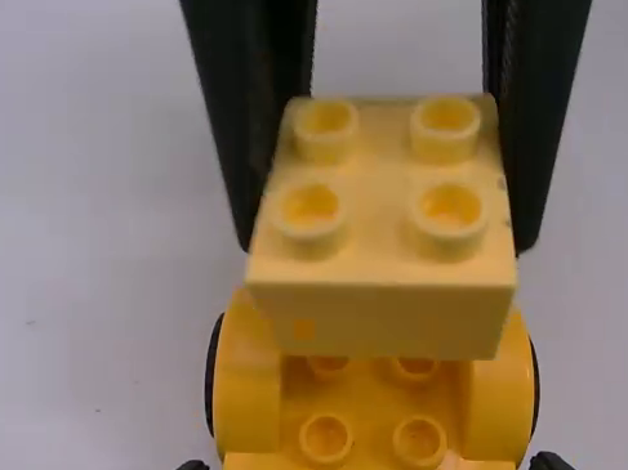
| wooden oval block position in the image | No wooden oval block in this image |
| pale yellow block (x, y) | (382, 236) |
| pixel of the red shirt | Can't see any red shirt |
